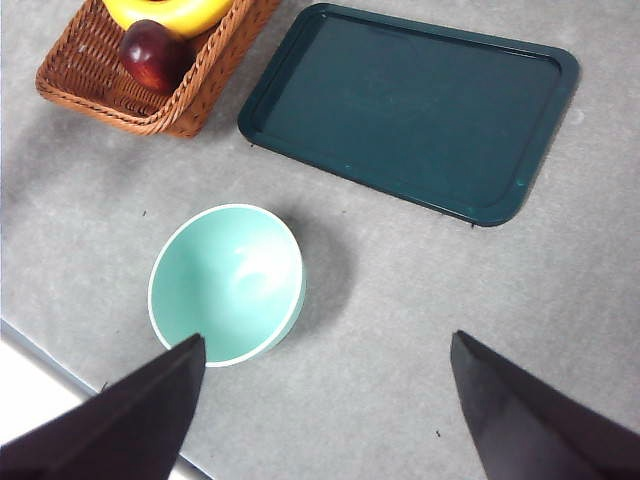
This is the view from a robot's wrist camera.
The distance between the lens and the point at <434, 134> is 15 inches.
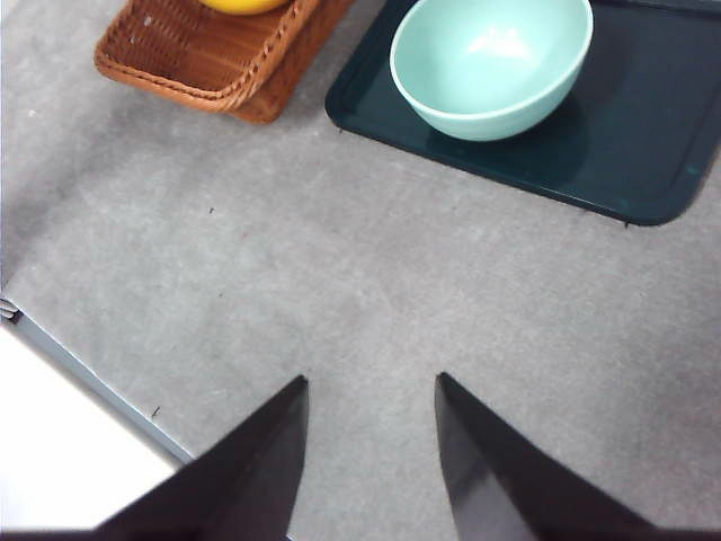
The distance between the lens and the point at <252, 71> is 14 inches.
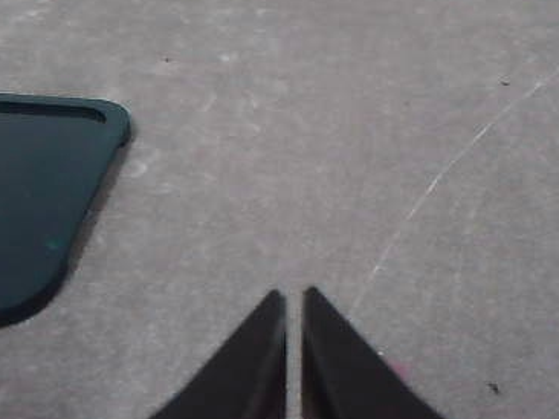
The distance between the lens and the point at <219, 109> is 16 inches.
